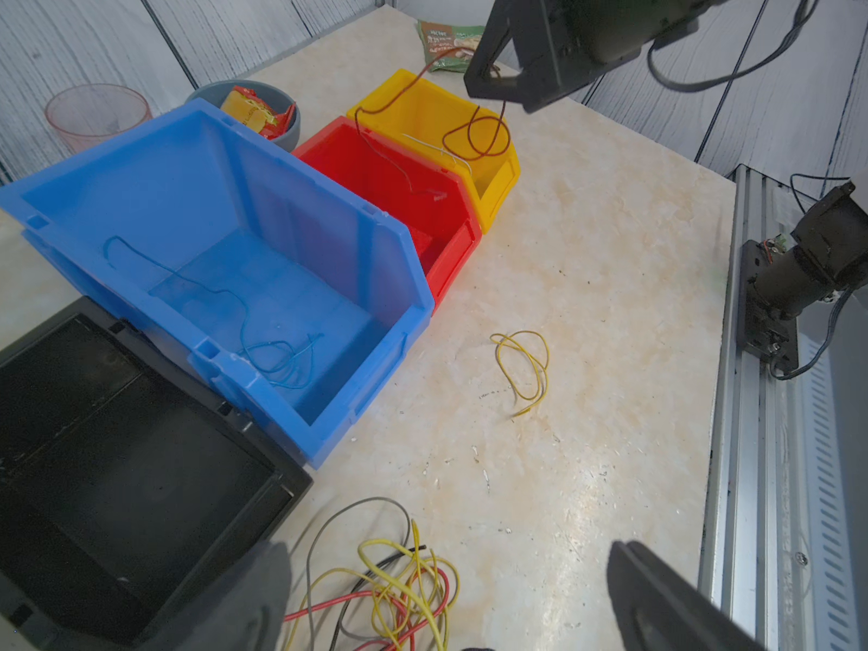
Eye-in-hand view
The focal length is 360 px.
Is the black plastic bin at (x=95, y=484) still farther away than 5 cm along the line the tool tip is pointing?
Yes

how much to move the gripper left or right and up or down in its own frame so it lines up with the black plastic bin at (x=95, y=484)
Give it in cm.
Left: 23 cm, down: 10 cm

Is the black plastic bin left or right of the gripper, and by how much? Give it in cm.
Left: 23 cm

